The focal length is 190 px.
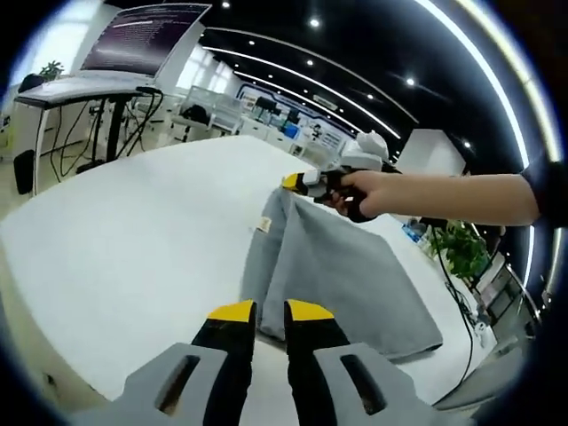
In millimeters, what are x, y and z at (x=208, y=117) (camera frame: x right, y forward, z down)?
(-934, 2155, -1323)

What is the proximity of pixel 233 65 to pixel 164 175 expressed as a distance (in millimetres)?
6456

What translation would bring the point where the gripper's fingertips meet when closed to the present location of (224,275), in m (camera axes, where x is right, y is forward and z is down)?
(-0.047, 0.040, 0.005)

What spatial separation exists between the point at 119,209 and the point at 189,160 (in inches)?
8.79

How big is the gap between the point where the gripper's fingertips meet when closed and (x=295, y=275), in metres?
0.087

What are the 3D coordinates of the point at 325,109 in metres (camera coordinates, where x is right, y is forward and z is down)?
(1.422, 4.859, -3.189)

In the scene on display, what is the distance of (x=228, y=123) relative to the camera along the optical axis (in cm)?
248.4

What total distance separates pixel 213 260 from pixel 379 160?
26.6 centimetres

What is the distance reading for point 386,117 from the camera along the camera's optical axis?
12.910ft

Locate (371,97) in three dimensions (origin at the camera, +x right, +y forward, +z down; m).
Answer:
(2.283, 3.487, -2.900)

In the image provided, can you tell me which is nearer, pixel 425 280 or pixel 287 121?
pixel 425 280

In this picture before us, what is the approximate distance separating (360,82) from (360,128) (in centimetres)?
195.3

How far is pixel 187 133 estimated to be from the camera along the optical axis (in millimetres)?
2229

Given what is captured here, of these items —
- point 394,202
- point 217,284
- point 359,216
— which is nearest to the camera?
point 217,284

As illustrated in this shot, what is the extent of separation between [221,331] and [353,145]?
0.306 meters

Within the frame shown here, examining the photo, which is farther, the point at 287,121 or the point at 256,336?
the point at 287,121

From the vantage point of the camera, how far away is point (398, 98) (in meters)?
2.709

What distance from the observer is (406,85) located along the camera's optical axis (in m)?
2.182

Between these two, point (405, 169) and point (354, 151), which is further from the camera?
point (405, 169)

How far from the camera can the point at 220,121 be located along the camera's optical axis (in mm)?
2433

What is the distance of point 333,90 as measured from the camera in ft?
13.388

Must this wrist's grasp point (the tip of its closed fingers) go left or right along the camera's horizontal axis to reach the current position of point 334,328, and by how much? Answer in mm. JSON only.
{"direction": "right", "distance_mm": 29}

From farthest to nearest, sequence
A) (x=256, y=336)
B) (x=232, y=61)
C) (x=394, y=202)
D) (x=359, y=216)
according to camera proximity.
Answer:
1. (x=232, y=61)
2. (x=359, y=216)
3. (x=394, y=202)
4. (x=256, y=336)

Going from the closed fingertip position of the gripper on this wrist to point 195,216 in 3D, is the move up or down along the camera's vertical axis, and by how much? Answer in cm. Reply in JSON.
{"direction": "up", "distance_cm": 5.0}

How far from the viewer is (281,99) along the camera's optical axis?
498.6 centimetres

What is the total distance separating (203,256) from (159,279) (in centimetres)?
5.3

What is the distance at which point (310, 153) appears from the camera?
8.954 feet
